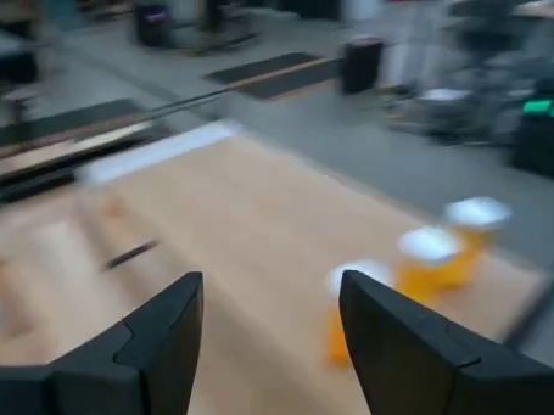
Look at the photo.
### how far forward along the gripper's axis is the white cap at (429, 244) relative to the finger tips
Report lengths in inches. Just the number.
4.4

### Q: lateral offset of the white cap at (429, 244) from the end effector's fingertips. Report lengths in inches. Just the number. Positive means right.
+4.0

